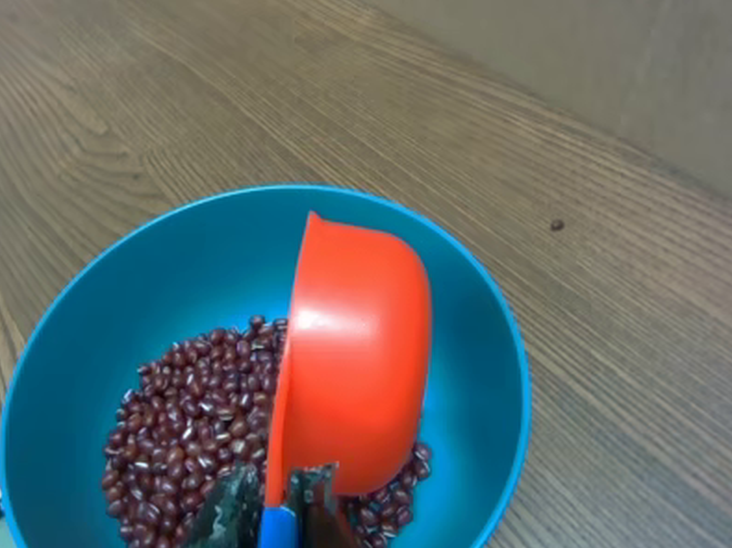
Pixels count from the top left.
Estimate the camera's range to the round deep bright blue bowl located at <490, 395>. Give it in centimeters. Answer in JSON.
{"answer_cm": 20.2}
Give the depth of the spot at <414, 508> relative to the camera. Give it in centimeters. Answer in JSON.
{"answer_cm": 21.9}
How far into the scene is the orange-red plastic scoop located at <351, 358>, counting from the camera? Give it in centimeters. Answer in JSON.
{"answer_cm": 11.4}
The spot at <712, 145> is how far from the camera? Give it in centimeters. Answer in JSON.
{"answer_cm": 36.0}
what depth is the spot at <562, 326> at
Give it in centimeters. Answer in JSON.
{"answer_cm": 31.7}
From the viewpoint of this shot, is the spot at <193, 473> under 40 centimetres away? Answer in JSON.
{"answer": true}
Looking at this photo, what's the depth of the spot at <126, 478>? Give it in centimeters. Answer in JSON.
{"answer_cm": 21.0}
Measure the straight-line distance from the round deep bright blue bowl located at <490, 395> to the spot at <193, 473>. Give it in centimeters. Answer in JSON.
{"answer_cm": 10.5}
